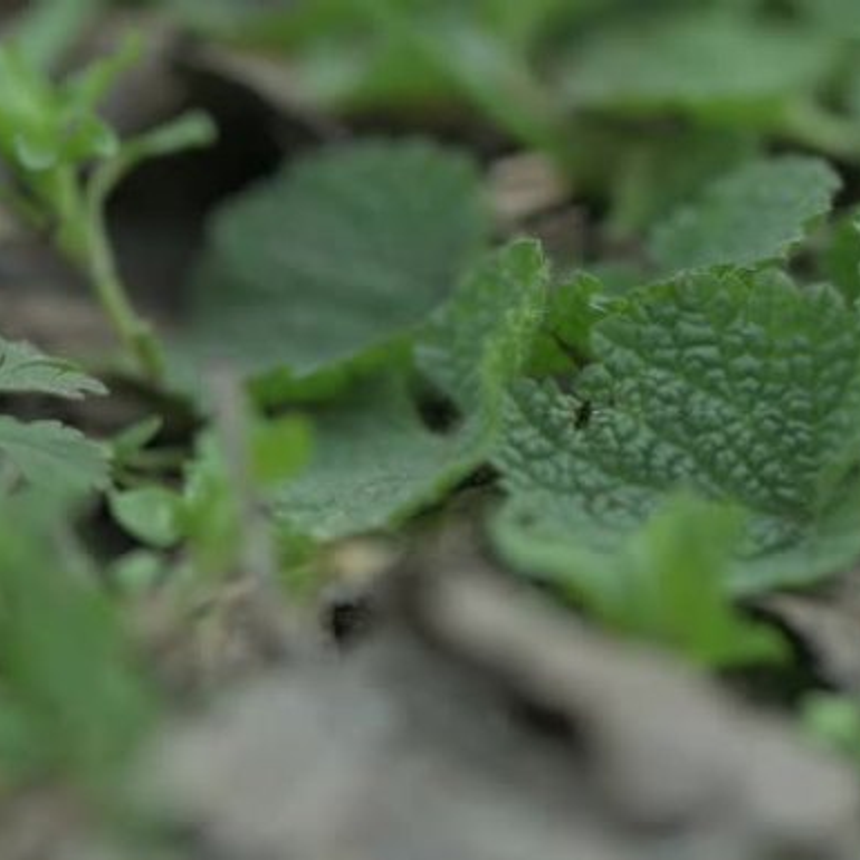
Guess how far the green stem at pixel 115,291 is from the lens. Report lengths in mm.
Around 367 millimeters
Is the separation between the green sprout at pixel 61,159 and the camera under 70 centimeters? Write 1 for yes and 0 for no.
1
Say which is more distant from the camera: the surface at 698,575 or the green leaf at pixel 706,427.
The green leaf at pixel 706,427
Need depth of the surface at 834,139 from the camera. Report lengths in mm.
Around 414 millimeters
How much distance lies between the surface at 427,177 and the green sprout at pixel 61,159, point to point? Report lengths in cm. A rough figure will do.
Around 6 centimeters
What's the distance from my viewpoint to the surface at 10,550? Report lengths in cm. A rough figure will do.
Around 26 centimeters
